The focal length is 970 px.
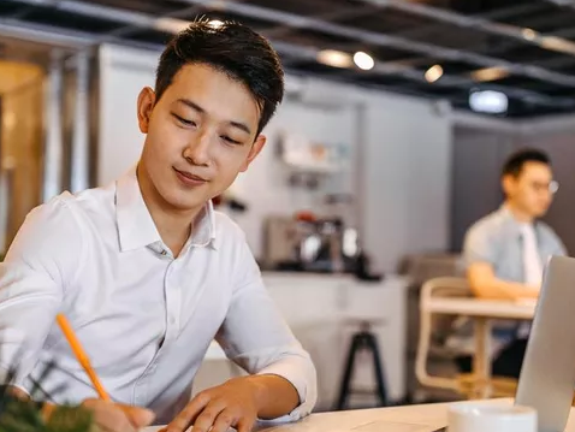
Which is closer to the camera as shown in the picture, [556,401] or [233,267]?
[556,401]

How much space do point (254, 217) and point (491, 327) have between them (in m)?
4.15

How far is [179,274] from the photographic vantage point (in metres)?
1.68

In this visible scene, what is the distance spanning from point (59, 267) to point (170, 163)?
0.80 feet

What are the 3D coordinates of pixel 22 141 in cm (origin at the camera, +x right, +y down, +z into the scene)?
(-214, -60, 770)

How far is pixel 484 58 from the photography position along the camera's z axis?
8.03 metres

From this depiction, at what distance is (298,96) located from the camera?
8.66m

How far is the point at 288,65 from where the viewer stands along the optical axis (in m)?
8.62

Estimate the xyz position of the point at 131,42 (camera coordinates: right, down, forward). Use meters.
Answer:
(-1.27, -1.41, 7.83)

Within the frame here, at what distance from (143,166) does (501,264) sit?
3.45 metres

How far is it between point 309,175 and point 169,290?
7302mm

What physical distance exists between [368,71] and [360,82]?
0.46 meters

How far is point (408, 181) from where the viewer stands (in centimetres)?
961

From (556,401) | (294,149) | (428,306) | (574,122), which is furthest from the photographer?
(574,122)

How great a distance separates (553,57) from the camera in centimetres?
801

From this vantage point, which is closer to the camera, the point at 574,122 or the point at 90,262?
the point at 90,262

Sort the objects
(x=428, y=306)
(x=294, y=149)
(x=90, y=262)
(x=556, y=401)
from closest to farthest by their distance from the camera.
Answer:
(x=556, y=401) → (x=90, y=262) → (x=428, y=306) → (x=294, y=149)

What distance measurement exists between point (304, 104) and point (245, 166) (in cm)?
718

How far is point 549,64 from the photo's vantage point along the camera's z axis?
8271 millimetres

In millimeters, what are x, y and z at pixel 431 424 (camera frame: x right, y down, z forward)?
(220, 320, 1507)

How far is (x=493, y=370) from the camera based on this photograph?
4.54 meters

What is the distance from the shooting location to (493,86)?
30.6ft

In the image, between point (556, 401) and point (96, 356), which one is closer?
point (556, 401)
